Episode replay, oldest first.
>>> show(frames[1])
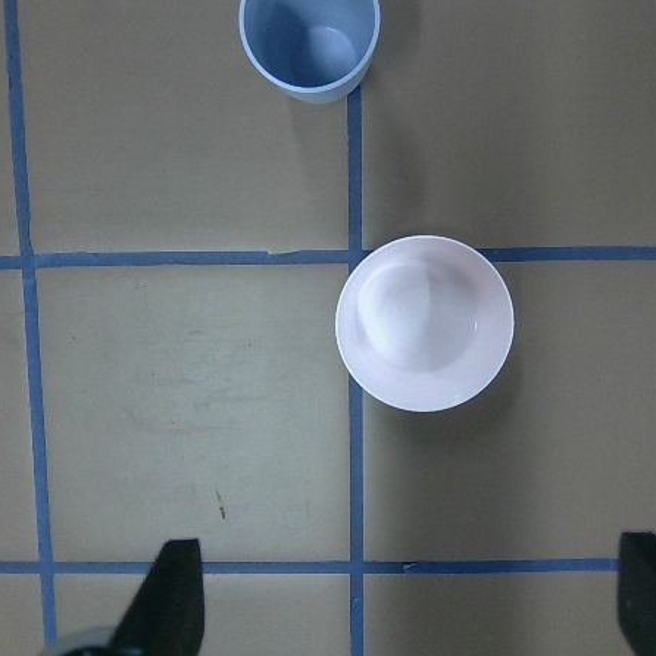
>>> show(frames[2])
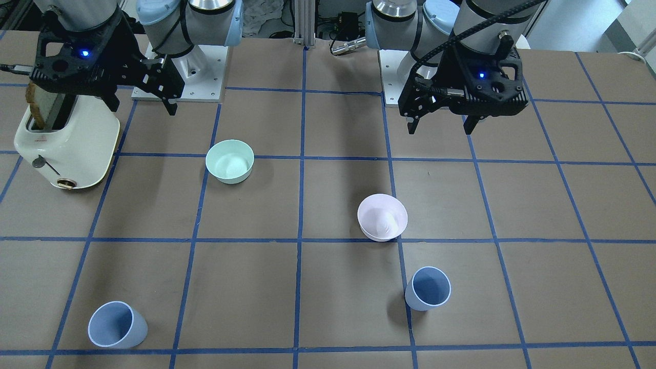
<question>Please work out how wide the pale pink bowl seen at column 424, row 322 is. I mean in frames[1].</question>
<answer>Roughly 12.0 centimeters.</answer>
